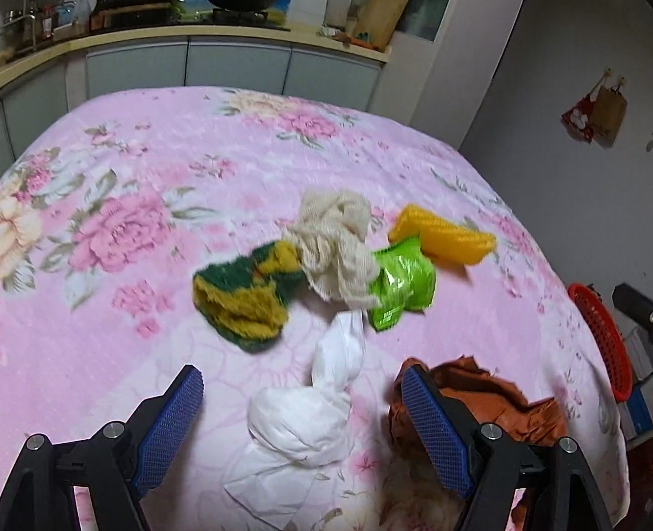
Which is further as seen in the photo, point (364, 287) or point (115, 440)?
point (364, 287)

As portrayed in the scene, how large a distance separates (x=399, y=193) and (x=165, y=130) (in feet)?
0.829

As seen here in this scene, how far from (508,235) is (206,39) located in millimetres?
1026

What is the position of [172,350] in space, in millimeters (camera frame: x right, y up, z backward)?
(-74, -40, -128)

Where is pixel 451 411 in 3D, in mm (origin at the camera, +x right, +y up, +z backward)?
(41, -45, -83)

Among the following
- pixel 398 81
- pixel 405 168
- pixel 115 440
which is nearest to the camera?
pixel 115 440

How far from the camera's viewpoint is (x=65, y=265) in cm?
13.6

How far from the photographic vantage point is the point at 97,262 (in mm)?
145

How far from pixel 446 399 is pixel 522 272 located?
0.256 metres

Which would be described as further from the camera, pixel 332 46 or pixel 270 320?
pixel 332 46

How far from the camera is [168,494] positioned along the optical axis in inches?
3.25

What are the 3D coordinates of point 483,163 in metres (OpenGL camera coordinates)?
(1.294, 0.851, -2.152)

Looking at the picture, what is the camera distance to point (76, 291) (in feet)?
0.422

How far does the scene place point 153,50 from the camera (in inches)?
26.84

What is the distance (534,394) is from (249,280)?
0.215 meters

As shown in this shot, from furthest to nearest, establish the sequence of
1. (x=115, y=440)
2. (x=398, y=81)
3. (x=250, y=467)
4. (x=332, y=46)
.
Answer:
(x=398, y=81) > (x=332, y=46) > (x=250, y=467) > (x=115, y=440)

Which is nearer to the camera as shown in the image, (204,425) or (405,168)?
(204,425)

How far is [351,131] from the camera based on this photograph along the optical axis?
0.378 metres

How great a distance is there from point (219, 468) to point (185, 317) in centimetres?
7.8

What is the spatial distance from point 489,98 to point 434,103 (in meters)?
1.550

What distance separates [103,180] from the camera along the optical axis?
19.2 cm

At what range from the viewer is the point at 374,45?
990 mm

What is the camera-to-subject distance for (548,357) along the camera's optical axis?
0.662 ft
